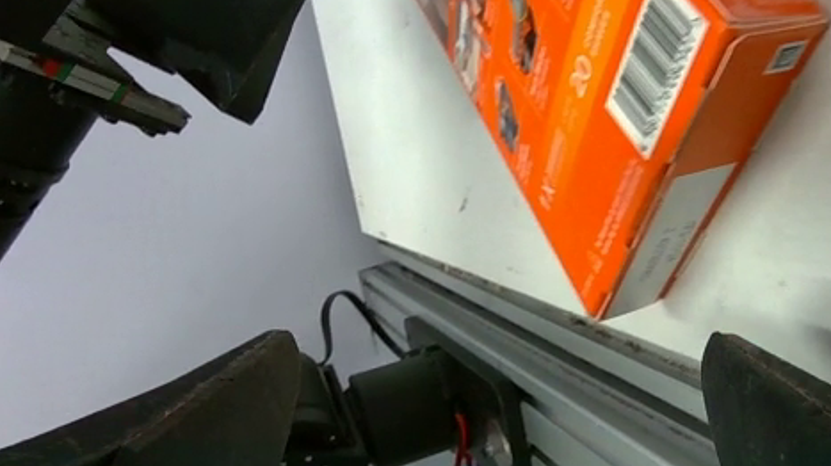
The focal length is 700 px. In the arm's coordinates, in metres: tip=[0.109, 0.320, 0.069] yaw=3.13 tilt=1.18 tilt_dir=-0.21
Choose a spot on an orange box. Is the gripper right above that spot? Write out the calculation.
Orange box: pixel (625, 40)
Where the gripper would land: (736, 265)
Offset right in the picture ~ -0.024 m
Offset up in the picture ~ 0.052 m
Picture right, in the arm's axes = (cos(yaw), sin(yaw)) = (cos(3.13), sin(3.13)) = (-1.000, 0.012)
Picture up, in the arm's axes = (-sin(yaw), cos(yaw)) = (-0.012, -1.000)
Move = offset right * picture right + offset up * picture up = -0.024 * (-1.000, 0.012) + 0.052 * (-0.012, -1.000) = (0.023, -0.052) m
Target = tip + move = (0.109, 0.320) + (0.023, -0.052) = (0.132, 0.268) m
Length of the move = sqrt(0.023**2 + (-0.052)**2) = 0.057 m
Lined up (within 0.02 m)? 0.057 >= 0.02, so no
